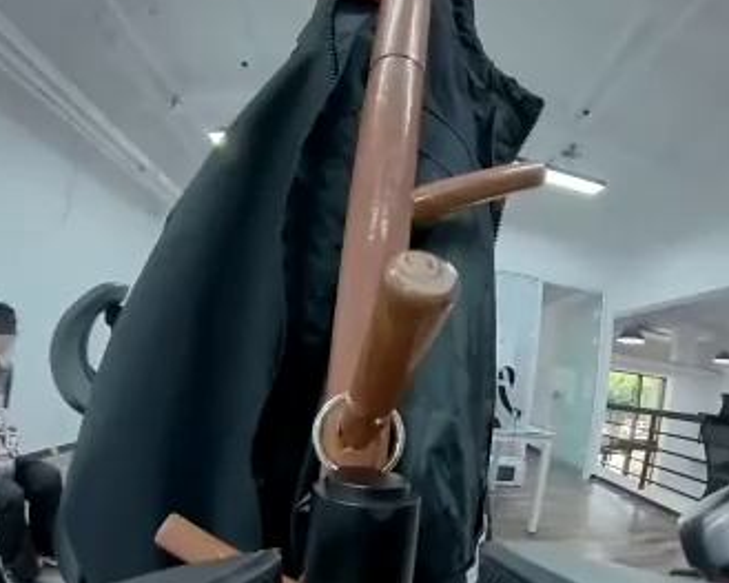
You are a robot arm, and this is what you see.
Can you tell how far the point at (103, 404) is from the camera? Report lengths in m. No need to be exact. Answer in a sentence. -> Seen from the camera, the point at (103, 404) lies at a depth of 0.17m.
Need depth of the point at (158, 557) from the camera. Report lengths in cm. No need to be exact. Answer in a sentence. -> Looking through the camera, the point at (158, 557) is about 15cm away.
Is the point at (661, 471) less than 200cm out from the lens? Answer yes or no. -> No
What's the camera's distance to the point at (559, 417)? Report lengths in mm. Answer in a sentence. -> The z-distance from the camera to the point at (559, 417) is 3795mm.
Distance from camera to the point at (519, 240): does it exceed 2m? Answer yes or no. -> Yes
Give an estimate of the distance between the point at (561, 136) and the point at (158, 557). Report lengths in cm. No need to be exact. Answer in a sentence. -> The vector from the point at (561, 136) to the point at (158, 557) has a length of 410cm.
